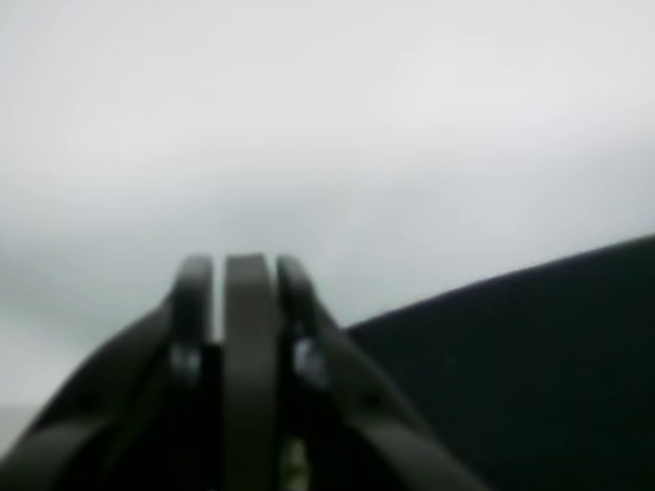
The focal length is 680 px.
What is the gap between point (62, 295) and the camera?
204 millimetres

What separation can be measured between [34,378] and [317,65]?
131 millimetres

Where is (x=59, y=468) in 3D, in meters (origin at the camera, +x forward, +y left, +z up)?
(0.066, 0.028, -0.023)

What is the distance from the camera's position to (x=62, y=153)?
0.676 feet

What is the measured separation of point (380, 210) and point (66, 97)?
0.10 meters

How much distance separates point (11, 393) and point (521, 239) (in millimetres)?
163

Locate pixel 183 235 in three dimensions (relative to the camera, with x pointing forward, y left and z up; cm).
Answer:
(20.6, 4.5, 0.3)

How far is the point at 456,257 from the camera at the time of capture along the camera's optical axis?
20.9 centimetres

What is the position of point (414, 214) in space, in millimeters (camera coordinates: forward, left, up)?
(210, -25, 9)

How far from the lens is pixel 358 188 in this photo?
0.690ft

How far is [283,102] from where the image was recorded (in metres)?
0.21

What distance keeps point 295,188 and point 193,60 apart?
5.0 centimetres

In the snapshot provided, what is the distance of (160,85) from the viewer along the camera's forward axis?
20.9cm

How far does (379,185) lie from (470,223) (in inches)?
1.14

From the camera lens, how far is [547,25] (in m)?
0.21

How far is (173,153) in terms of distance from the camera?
208 mm

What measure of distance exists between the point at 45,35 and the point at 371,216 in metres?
0.12

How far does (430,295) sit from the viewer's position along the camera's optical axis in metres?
0.21
